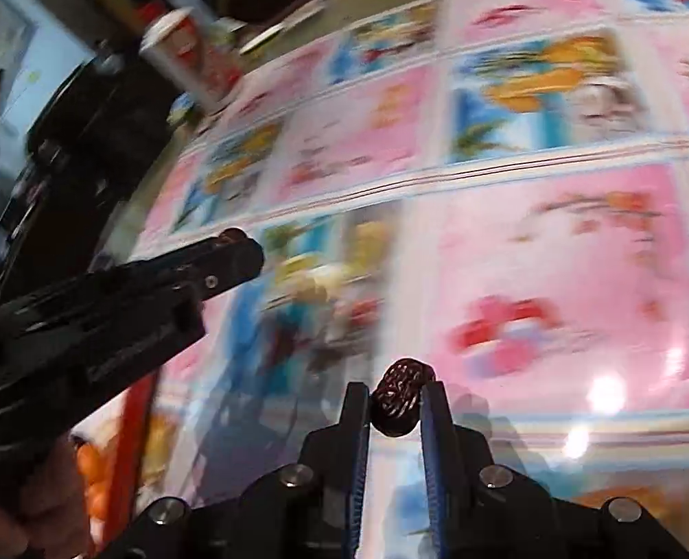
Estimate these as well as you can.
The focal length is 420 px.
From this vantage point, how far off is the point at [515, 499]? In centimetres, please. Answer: 6.3 cm
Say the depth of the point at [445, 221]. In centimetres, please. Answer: 22.2 cm
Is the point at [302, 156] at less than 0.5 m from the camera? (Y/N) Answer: Y
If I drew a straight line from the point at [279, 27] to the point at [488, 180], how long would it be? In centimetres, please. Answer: 57.7 cm
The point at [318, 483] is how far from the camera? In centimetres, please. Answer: 7.3 cm
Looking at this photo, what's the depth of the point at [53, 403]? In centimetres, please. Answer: 8.2 cm
